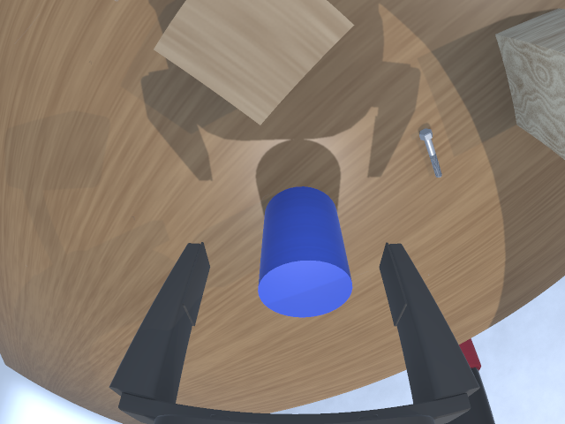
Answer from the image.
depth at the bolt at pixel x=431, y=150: 13 centimetres
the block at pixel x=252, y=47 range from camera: 7 centimetres
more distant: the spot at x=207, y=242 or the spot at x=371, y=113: The spot at x=207, y=242
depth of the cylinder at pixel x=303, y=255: 11 centimetres
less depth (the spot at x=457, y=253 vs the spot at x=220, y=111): The spot at x=220, y=111
